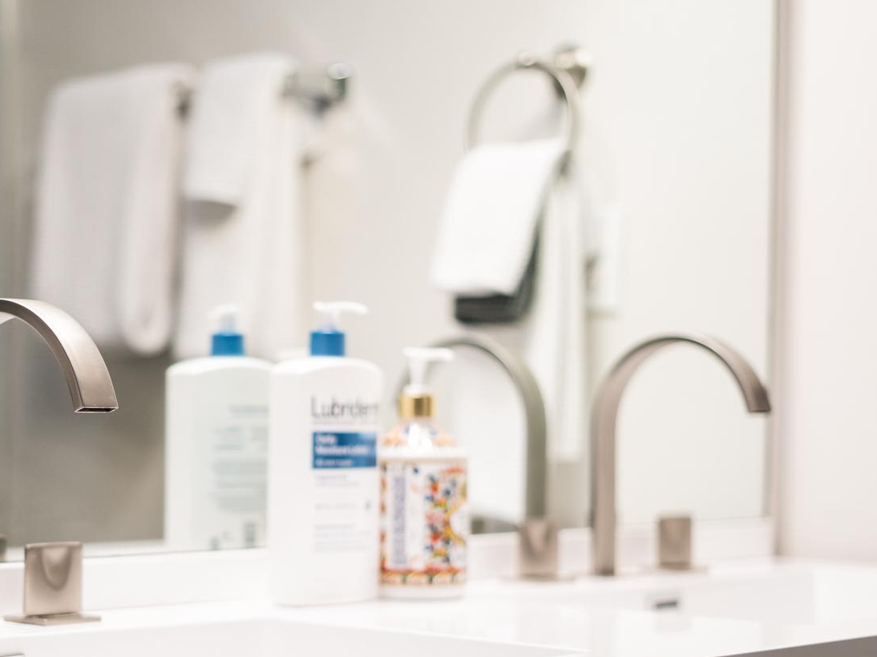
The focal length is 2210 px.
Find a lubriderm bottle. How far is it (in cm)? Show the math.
Pixel: (325, 470)
Opposite edges: (319, 600), (331, 302)
Apparent span = sqrt((331 - 319)^2 + (600 - 302)^2) = 298 px
Real span ≈ 20.6 cm
Depth = focal length * real span / apparent span = 2210 * 20.6 / 298 = 152.8 cm
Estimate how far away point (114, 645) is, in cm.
138.8
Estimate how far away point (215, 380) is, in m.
1.592
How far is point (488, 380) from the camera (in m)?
1.810
